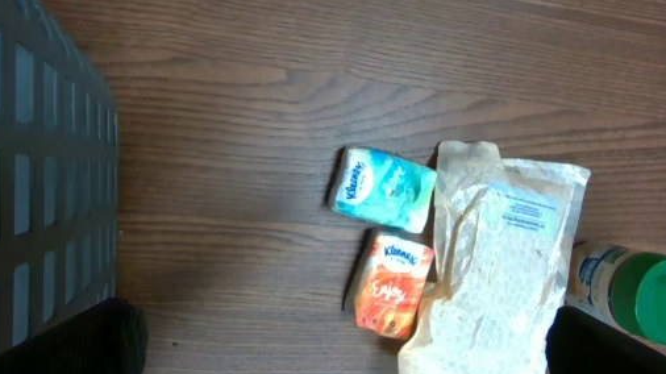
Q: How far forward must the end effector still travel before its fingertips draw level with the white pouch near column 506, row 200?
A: About 22.3 centimetres.
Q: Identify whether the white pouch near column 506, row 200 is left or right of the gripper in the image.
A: Right, that's it.
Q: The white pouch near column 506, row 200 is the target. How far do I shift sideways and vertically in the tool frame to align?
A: Go 12.9 centimetres to the right and 9.6 centimetres down.
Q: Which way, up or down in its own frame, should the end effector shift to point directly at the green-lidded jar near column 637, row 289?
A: Go down.
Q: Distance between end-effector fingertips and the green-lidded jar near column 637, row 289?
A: It measures 31.2 centimetres.
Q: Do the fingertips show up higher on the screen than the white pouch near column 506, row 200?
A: No.
